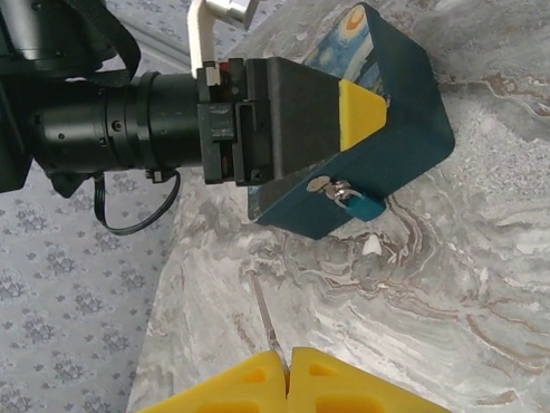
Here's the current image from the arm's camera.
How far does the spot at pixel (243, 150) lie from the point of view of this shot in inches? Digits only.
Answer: 8.7
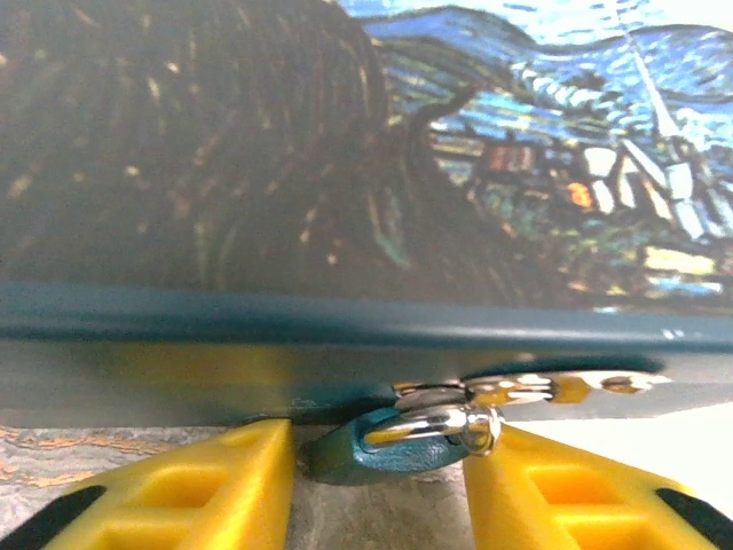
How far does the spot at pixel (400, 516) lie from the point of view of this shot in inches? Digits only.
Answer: 3.8
